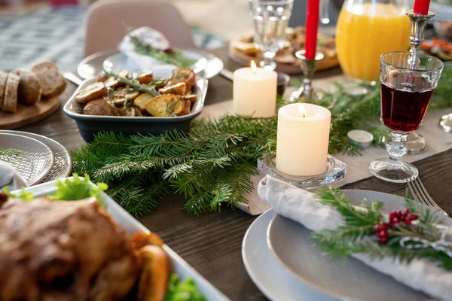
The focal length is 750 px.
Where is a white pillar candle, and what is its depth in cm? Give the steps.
Position in the image: (303, 139)
Edge pixels: (300, 174), (305, 104)
Span in pixels = sqrt((305 - 300)**2 + (174 - 104)**2) = 70 px
Physical span ~ 9.2 cm
Depth = focal length * physical span / span in pixels = 750 * 9.2 / 70 = 98.6 cm
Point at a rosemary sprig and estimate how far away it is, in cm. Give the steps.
Position in the image: (133, 83)
Edge pixels: (103, 71), (160, 94)
Span in pixels = sqrt((160 - 103)**2 + (94 - 71)**2) = 61 px
Physical span ~ 9.2 cm
Depth = focal length * physical span / span in pixels = 750 * 9.2 / 61 = 113.1 cm
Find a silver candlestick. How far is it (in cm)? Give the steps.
Position in the image: (413, 61)
Edge pixels: (415, 153), (418, 14)
Span in pixels = sqrt((418 - 415)**2 + (153 - 14)**2) = 139 px
Physical span ~ 20.1 cm
Depth = focal length * physical span / span in pixels = 750 * 20.1 / 139 = 108.5 cm
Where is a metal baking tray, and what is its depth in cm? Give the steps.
Position in the image: (132, 123)
Edge pixels: (69, 117), (200, 112)
Span in pixels = sqrt((200 - 69)**2 + (117 - 112)**2) = 131 px
Physical span ~ 18.5 cm
Depth = focal length * physical span / span in pixels = 750 * 18.5 / 131 = 105.9 cm
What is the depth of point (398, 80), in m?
1.00
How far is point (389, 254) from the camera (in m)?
0.79
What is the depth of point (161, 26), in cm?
175.8
